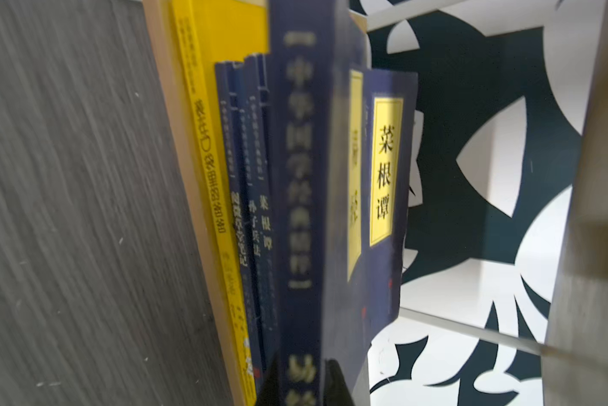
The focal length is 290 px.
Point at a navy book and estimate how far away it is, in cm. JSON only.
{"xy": [227, 70], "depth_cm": 12.1}
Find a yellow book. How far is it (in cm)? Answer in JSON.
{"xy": [221, 25], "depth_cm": 12.5}
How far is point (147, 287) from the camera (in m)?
0.160
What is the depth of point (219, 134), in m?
0.131
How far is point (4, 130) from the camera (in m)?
0.110
